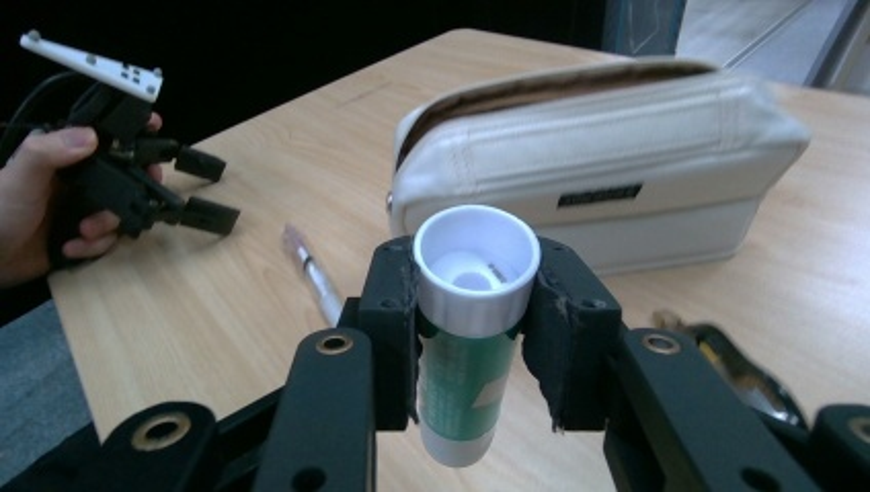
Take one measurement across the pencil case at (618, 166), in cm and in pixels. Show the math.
Actual size ≈ 19.7 cm
Edge pixels: (391, 192), (807, 145)
Apparent size = sqrt((807 - 391)^2 + (192 - 145)^2) = 419 px
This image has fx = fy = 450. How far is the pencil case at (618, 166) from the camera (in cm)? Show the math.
Distance = focal length * actual size / apparent size = 450 * 19.7 / 419 = 21.2 cm
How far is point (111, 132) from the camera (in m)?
0.31
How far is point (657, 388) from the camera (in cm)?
5.9
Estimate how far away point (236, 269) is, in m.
0.33
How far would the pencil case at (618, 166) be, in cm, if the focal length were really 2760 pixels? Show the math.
Distance = focal length * actual size / apparent size = 2760 * 19.7 / 419 = 129.8 cm
